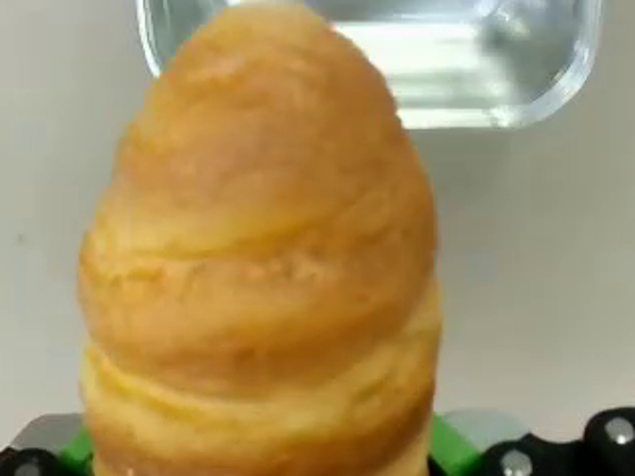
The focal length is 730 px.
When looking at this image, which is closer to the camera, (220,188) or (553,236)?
(220,188)

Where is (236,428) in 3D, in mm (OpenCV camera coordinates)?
(-10, 24, 89)

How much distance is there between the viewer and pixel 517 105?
0.224 m

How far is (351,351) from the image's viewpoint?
0.299 feet

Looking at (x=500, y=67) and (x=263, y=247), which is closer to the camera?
(x=263, y=247)

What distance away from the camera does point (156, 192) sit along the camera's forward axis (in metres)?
0.092

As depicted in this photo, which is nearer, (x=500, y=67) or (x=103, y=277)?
(x=103, y=277)

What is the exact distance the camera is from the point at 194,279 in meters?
0.088

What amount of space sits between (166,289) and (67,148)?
0.587 feet

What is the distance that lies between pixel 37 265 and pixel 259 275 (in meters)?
0.210

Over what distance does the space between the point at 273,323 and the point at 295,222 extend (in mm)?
12

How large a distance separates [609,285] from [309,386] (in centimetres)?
20.4

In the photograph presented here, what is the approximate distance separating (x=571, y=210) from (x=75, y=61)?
0.586ft

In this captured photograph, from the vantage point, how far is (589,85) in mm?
229

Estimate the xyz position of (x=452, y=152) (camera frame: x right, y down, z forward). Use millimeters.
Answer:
(46, -28, 245)

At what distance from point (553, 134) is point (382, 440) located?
0.559ft

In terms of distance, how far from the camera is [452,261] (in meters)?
0.263

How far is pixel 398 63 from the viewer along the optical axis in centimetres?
22.6

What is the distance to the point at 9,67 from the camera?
23.7 centimetres

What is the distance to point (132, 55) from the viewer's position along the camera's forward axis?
0.759 feet

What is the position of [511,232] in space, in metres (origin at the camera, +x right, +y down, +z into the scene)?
(0.069, -0.001, 0.255)
